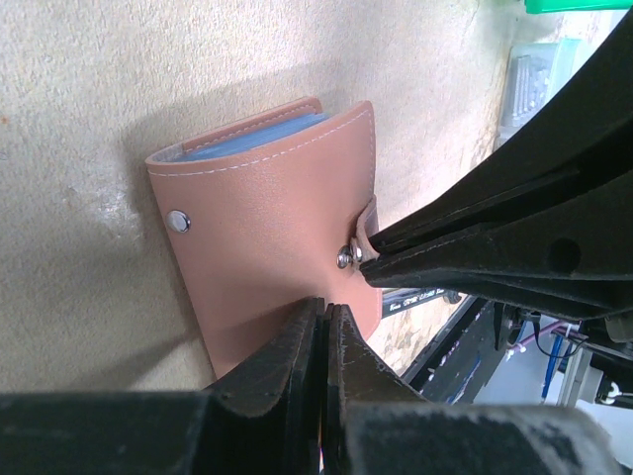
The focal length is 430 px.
If you measured straight from point 236,319 to point 257,259 with a ruler, what would you get? No need to be exact. Answer: About 2 centimeters.
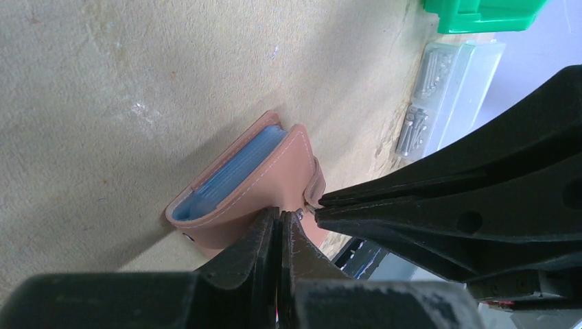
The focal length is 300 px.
If you measured straight from point 273,106 to point 10,155 with a ruler, what would you get? No need to be exact. Answer: About 11 centimeters.
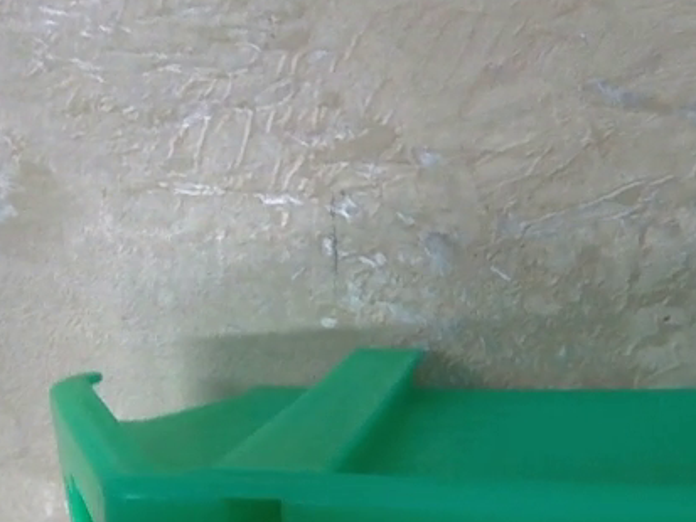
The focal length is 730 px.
If you measured straight from point 125,324 to point 194,258 with a ruler, what would you get? No need to be exact. Answer: About 2 centimeters.
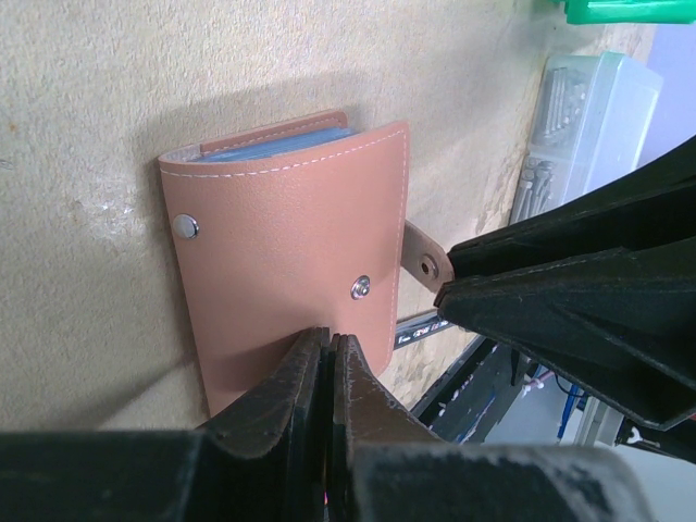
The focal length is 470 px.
If you measured straight from point 181,388 to point 361,99 with a ruler, what would you get? No need to be exact. Answer: About 12 centimeters.
